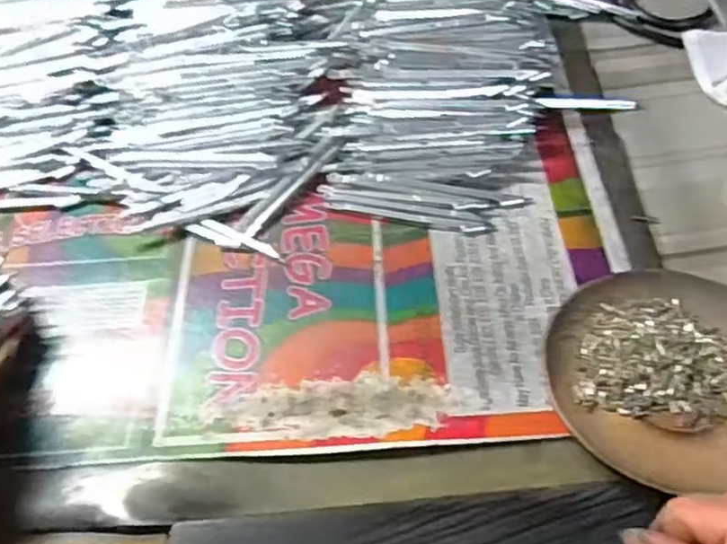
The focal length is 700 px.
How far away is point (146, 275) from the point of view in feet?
1.255

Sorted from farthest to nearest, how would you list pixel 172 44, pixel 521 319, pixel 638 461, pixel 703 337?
pixel 172 44
pixel 521 319
pixel 703 337
pixel 638 461

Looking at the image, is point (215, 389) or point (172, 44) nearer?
point (215, 389)

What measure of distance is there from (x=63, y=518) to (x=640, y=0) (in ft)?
1.615

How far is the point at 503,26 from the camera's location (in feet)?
1.376

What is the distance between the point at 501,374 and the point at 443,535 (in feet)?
0.275

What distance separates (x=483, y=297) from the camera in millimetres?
359

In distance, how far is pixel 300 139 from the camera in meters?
0.417

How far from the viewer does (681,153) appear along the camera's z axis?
412mm

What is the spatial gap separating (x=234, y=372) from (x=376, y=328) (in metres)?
0.073

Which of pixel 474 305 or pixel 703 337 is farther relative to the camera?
pixel 474 305

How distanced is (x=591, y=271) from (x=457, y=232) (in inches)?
2.90

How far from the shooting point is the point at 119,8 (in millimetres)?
483

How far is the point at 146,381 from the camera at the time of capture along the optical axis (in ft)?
1.118

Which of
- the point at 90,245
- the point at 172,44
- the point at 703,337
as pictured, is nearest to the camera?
the point at 703,337

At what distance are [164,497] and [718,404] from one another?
0.244 meters

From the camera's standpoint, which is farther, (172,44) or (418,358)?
(172,44)

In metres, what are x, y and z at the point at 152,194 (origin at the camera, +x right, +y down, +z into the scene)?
(-0.122, -0.045, 0.404)

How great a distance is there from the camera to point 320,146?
0.415 metres

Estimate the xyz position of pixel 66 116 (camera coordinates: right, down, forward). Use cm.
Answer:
(-18.6, -9.8, 44.1)

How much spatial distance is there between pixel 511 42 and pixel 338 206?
14.6 cm

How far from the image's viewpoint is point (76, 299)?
371mm

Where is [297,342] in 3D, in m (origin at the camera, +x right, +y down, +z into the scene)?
(-0.033, 0.035, 0.351)
